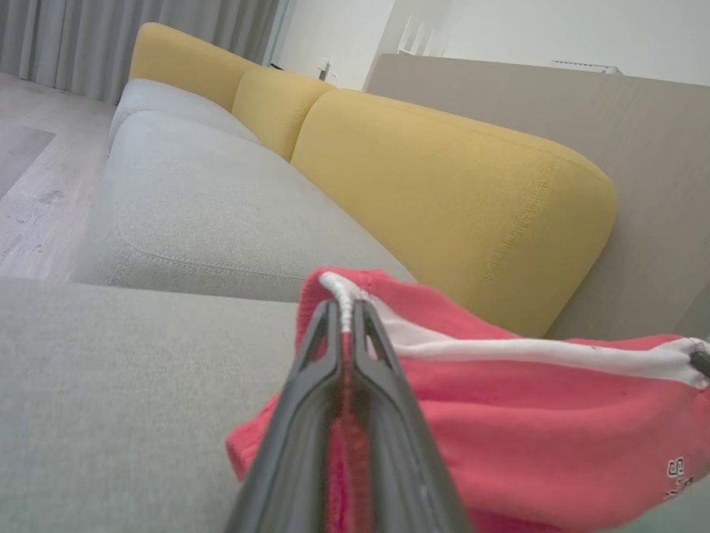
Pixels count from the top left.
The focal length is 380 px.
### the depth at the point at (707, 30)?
As far as I can tell, the point at (707, 30) is 3.2 ft from the camera.

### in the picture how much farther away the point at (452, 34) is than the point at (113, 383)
The point at (452, 34) is more remote from the camera than the point at (113, 383) by 5.1 ft.

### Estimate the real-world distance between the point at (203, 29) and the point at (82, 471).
Measured in 3D, the distance from the point at (203, 29) to the point at (82, 471) is 11.8 ft.

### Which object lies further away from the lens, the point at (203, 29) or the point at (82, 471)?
As for the point at (203, 29) and the point at (82, 471), the farther away is the point at (203, 29).

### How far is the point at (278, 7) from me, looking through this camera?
The distance from the camera to the point at (278, 7) is 10.2 ft.

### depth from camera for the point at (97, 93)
From the lens, the point at (97, 93) is about 9.4 ft away.

